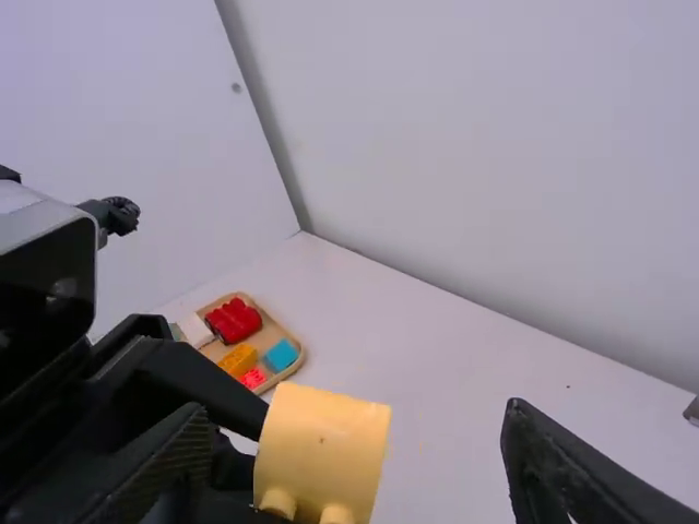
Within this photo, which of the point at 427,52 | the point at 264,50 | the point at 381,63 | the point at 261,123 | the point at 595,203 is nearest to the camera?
the point at 595,203

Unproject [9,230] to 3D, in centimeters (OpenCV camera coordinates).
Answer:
(-7.3, -0.8, 9.1)

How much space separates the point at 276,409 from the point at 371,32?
493mm

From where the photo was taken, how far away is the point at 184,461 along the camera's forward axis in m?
0.08

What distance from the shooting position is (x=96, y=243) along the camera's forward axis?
11.6 centimetres

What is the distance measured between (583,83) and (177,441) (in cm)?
37.8

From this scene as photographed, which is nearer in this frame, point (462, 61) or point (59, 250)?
point (59, 250)

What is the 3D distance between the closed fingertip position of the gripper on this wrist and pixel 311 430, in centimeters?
1.7

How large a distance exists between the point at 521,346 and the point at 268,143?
2.010 feet

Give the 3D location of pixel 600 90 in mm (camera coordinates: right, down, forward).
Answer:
(191, -136, 326)

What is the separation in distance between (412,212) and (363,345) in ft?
0.65

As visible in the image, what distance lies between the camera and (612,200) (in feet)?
1.18

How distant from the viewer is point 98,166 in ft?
2.21

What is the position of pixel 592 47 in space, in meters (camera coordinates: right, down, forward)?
(0.180, -0.164, 0.316)

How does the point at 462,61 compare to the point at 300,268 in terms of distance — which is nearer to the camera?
the point at 462,61

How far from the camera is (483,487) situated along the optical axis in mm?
329

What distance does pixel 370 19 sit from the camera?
0.48 m

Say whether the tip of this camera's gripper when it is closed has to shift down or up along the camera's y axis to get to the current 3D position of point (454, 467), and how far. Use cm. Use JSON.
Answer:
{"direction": "down", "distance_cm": 13.0}

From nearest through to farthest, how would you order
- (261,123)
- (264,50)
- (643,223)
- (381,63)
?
(643,223) < (381,63) < (264,50) < (261,123)

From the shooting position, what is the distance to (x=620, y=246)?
0.37 m

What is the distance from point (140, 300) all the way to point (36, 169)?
0.26 m

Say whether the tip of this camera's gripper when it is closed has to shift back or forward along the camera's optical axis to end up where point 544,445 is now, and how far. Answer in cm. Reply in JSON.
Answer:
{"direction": "back", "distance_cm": 2.2}

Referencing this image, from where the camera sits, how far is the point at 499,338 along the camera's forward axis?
0.47 m

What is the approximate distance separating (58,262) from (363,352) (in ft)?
1.42

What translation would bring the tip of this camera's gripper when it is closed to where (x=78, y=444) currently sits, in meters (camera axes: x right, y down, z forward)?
(-0.073, 0.013, 0.018)

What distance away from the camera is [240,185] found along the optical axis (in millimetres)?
812

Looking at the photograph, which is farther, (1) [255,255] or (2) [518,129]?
(1) [255,255]
